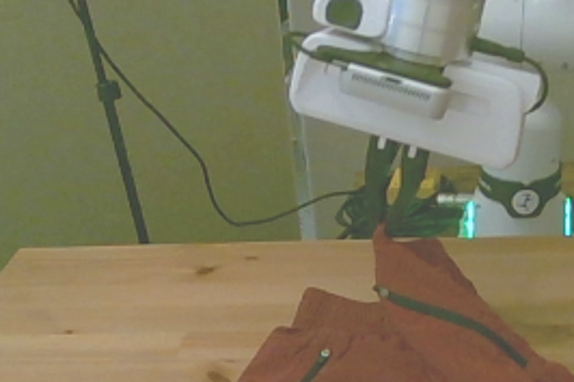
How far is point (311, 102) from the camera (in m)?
0.718
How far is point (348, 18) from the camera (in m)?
0.665
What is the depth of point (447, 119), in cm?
69.1
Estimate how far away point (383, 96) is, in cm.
69.8
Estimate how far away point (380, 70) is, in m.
0.692
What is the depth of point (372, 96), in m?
0.701
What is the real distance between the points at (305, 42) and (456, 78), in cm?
12.9
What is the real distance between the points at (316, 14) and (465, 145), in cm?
15.9
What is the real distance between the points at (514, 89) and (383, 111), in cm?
11.1
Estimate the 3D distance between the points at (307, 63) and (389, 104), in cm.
7.7
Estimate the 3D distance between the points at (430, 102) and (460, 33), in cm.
6.2
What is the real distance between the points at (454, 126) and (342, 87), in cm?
10.0
